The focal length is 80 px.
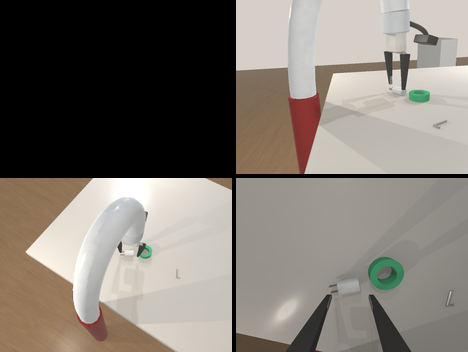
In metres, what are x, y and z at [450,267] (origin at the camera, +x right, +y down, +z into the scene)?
(0.178, 0.004, 0.150)

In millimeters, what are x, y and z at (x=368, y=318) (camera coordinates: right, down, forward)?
(38, 122, 187)

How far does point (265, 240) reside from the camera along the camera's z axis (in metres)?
0.14

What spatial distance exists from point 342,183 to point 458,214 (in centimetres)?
17.8

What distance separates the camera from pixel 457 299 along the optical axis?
0.17 meters

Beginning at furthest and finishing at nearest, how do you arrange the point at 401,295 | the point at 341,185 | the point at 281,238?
the point at 401,295 > the point at 281,238 > the point at 341,185

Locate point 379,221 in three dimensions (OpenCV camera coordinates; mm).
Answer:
(43, -67, 128)

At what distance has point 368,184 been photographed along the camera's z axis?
0.11m

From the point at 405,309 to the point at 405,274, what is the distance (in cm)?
8.3

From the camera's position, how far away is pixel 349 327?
0.639 ft

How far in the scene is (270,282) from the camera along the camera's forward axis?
15.9 centimetres

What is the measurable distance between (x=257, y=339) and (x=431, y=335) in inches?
79.47

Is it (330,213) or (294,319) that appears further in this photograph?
(294,319)

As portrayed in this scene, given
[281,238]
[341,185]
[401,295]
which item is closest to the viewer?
[341,185]

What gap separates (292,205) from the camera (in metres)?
0.12

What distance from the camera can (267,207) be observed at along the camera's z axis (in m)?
0.12

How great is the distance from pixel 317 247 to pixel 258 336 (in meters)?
0.28

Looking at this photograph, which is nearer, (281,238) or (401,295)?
(281,238)

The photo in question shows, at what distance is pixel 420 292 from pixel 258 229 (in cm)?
31.0

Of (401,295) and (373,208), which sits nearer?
(373,208)

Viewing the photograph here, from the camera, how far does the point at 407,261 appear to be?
147mm

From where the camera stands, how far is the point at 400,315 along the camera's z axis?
184 mm

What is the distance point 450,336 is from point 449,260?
20.2 cm
